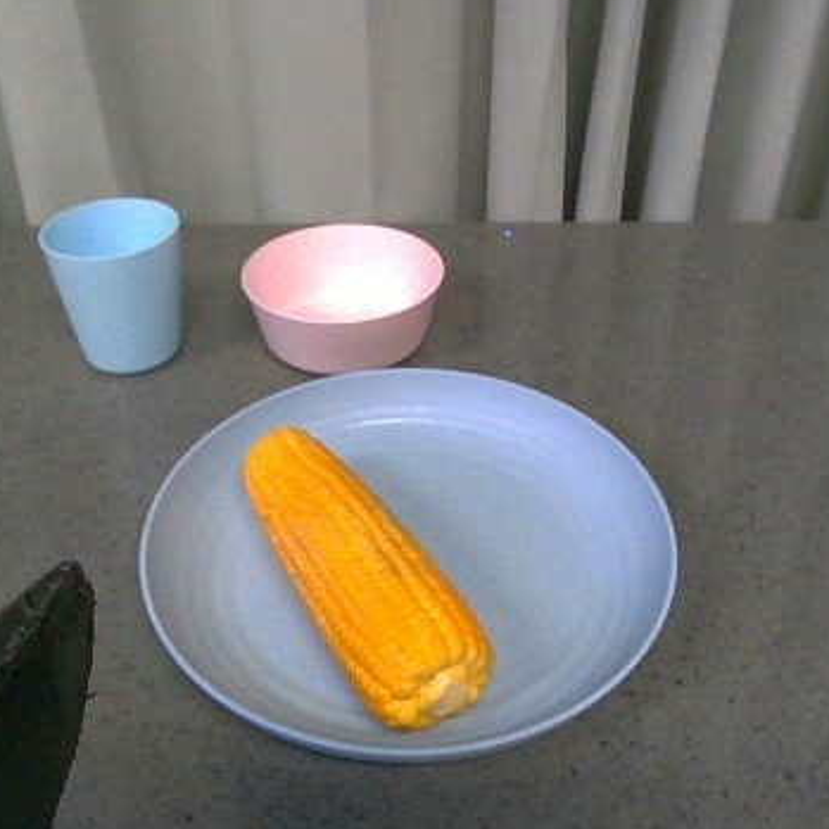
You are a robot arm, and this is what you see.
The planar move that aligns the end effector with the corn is 0.3 in to the left and 7.0 in down.
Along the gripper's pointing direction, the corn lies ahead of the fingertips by 6.6 in.
